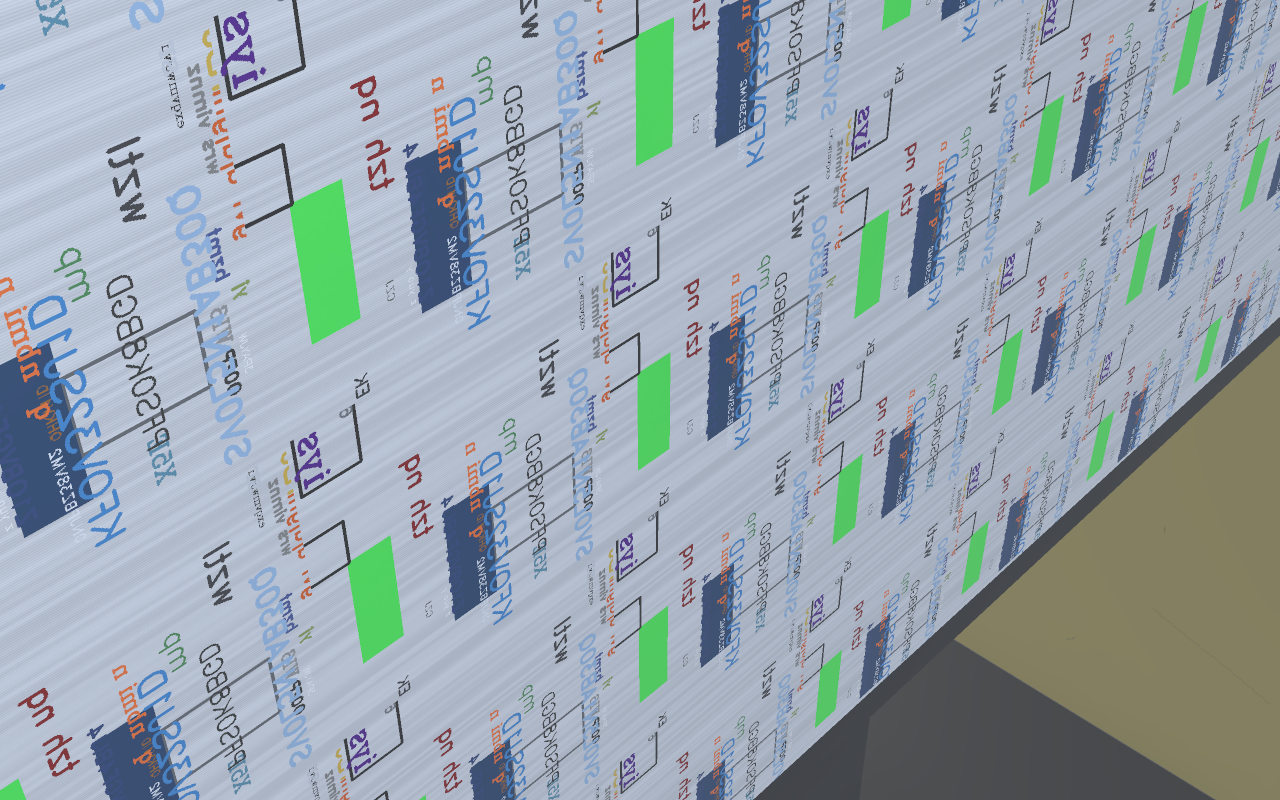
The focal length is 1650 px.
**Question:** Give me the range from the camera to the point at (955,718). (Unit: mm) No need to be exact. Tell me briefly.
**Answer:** The depth is 484 mm.

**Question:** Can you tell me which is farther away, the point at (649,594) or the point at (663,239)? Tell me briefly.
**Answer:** The point at (649,594), it's more distant.

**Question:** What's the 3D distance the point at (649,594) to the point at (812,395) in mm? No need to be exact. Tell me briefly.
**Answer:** It comes to 47 mm.

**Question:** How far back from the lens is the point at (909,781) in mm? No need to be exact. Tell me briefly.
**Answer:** It's 467 mm away.

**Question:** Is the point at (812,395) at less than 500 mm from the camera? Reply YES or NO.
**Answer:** YES

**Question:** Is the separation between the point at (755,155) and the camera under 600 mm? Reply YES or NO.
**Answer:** YES

